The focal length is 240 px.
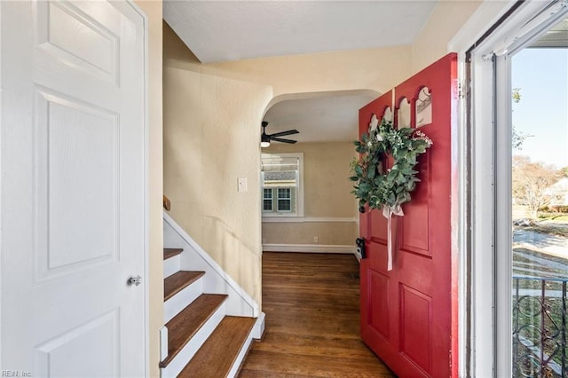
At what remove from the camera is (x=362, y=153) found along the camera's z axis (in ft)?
6.34

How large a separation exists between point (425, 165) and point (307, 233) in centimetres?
432

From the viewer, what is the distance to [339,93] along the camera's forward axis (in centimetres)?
215

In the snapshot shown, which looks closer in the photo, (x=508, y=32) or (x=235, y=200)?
(x=508, y=32)

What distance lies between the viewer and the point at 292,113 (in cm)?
365

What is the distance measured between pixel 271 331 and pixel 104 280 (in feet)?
5.86

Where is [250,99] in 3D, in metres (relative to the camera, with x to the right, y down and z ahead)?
(-0.30, -0.82, 2.20)

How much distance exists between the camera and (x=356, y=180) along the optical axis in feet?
6.12

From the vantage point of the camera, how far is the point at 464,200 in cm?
130

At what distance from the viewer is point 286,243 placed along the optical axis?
568cm

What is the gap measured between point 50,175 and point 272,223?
508 centimetres

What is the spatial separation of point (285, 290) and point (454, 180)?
266cm

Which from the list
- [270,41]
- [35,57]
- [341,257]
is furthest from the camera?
[341,257]

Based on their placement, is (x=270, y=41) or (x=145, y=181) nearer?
(x=145, y=181)

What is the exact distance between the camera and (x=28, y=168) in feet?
2.43

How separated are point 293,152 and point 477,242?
462 cm

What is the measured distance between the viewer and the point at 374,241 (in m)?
1.95

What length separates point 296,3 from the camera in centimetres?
154

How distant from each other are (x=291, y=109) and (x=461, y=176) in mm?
2594

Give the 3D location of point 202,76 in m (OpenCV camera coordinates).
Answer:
(-0.77, -1.06, 2.27)

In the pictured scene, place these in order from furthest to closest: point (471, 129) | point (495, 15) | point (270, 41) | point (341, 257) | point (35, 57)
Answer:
point (341, 257), point (270, 41), point (471, 129), point (495, 15), point (35, 57)

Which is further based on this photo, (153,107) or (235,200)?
(235,200)

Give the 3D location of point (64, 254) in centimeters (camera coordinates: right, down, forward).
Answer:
(-76, 23, 83)
